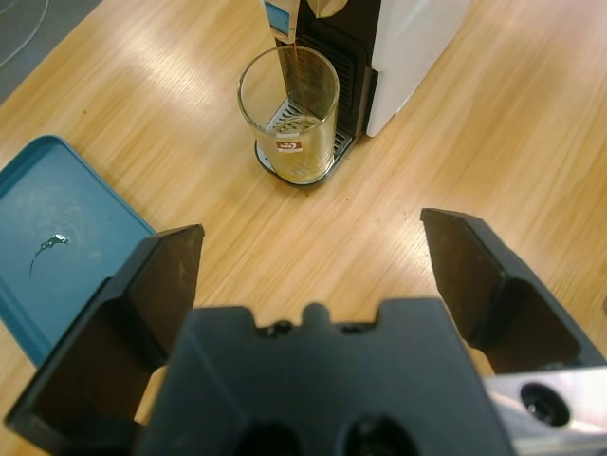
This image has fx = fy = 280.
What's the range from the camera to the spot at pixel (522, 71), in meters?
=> 0.312
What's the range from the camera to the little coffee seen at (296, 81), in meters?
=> 0.251
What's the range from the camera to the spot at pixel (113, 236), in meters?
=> 0.297
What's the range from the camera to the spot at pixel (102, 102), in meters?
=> 0.334
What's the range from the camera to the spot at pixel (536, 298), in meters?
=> 0.068
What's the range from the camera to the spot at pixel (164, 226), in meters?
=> 0.299
